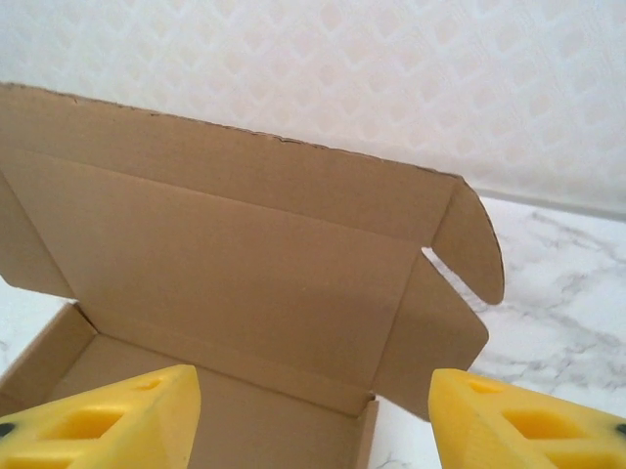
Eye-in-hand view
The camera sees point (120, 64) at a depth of 548 mm.
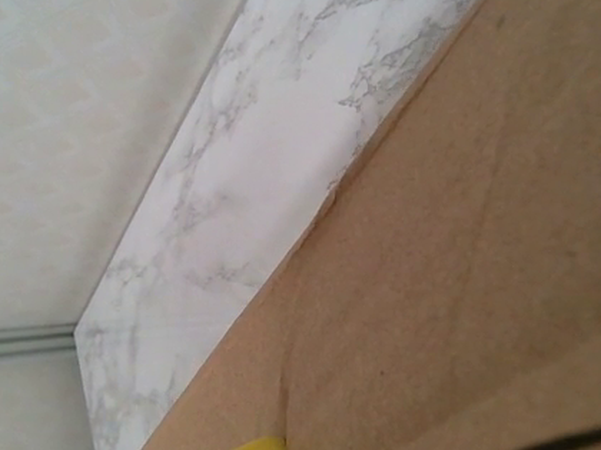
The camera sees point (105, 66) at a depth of 444 mm.
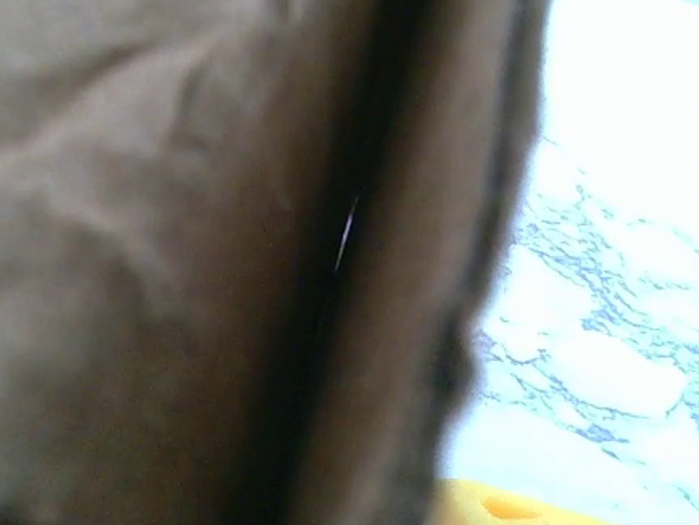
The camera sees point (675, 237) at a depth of 225 mm.
